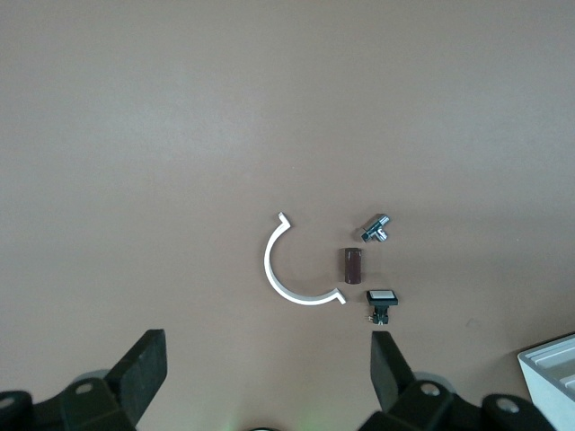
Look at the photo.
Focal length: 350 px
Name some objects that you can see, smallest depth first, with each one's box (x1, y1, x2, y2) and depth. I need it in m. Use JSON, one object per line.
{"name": "dark brown cylinder", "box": [344, 248, 362, 285], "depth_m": 0.613}
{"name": "black plastic mount", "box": [367, 290, 398, 325], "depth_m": 0.619}
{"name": "white curved plastic strip", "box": [264, 212, 346, 305], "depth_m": 0.635}

